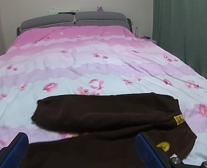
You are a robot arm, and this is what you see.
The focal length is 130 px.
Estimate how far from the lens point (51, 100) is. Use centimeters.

43.7

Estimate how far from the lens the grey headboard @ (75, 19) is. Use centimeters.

189.2

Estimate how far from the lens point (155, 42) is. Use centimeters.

233.9

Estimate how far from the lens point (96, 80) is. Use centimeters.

57.2

